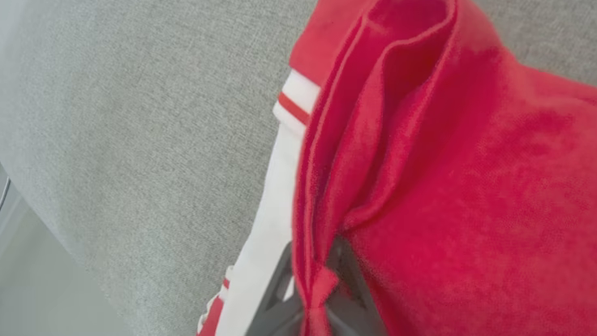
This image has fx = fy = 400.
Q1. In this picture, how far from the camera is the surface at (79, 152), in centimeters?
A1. Close to 29.1 cm.

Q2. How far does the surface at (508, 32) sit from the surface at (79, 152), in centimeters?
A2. About 27.1 cm, straight-line.

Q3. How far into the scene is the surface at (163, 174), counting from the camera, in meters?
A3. The surface at (163, 174) sits about 0.223 m away.

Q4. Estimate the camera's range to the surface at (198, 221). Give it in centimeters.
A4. Somewhere near 19.6 cm.

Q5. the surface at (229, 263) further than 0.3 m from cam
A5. no

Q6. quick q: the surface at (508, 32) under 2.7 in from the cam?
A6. no

